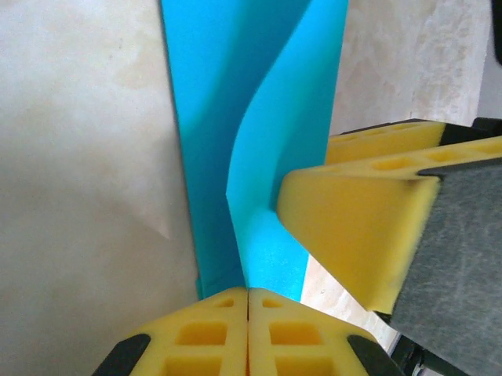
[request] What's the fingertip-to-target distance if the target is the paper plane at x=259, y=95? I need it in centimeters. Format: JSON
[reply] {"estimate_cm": 6.1}
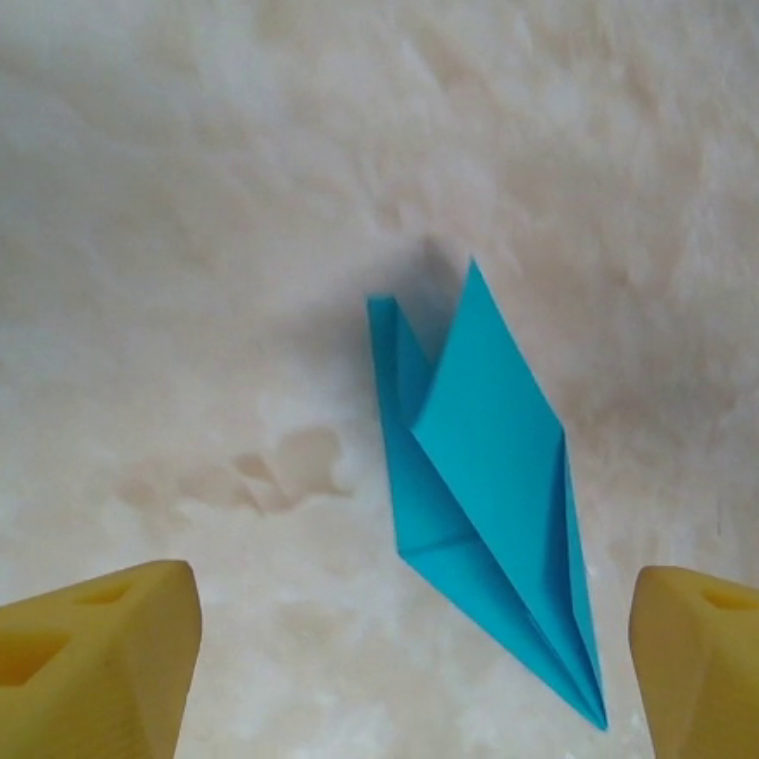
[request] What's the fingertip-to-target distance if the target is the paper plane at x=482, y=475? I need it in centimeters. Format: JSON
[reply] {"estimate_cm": 14.2}
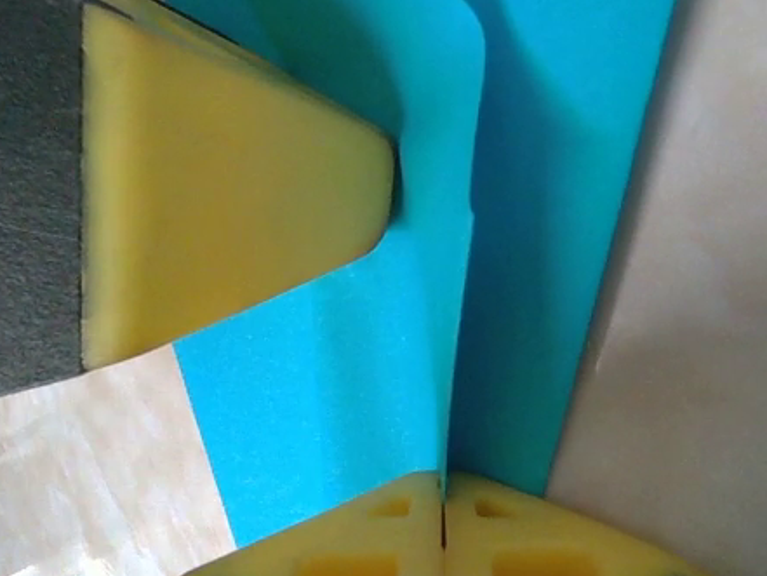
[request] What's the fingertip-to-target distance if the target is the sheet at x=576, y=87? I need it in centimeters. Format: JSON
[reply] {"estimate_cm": 5.8}
